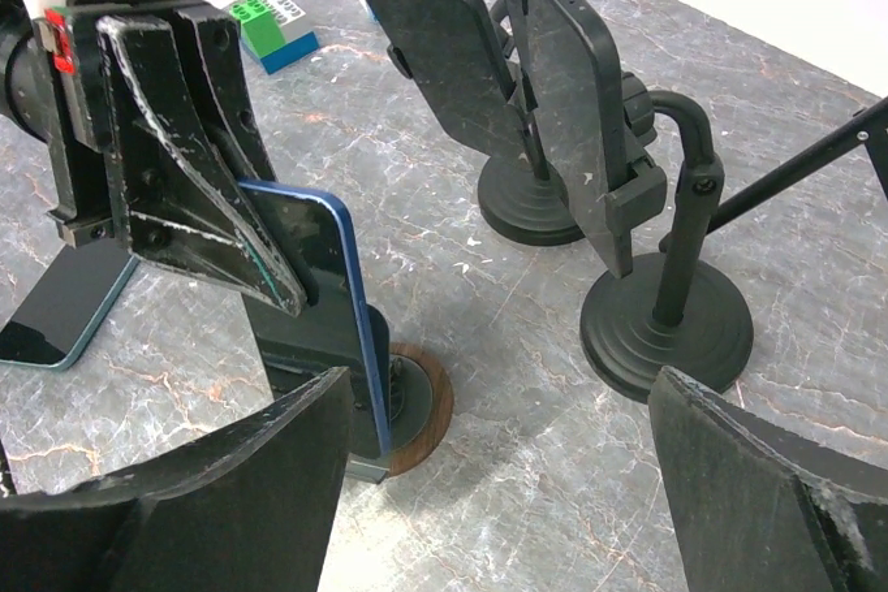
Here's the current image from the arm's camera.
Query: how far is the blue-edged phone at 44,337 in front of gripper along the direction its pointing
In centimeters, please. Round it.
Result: About 17 centimeters along the axis.
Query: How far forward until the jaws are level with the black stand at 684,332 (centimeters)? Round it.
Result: 14 centimeters or so.
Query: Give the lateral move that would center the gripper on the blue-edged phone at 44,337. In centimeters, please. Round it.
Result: It comes to 35 centimeters to the left.
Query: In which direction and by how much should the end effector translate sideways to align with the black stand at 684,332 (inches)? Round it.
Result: Approximately 4 inches to the right.
